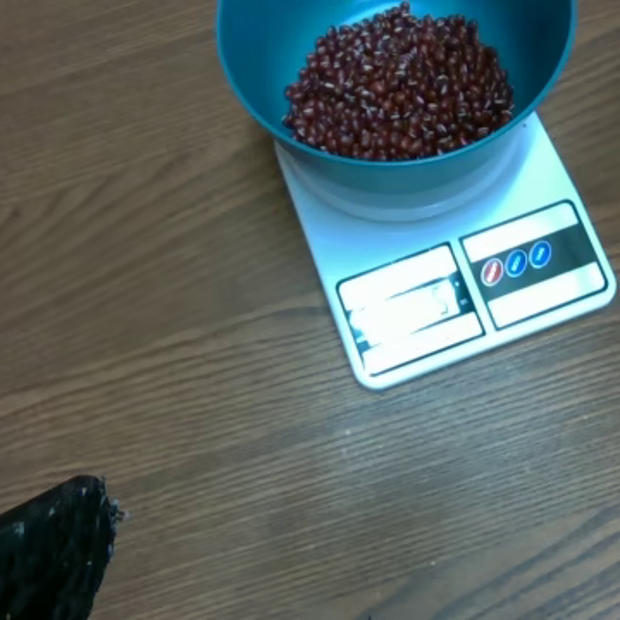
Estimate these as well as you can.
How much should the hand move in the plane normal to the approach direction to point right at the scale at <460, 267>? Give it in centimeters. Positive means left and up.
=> [-4.2, -4.2]
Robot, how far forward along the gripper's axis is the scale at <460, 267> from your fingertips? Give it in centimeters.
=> 21.7
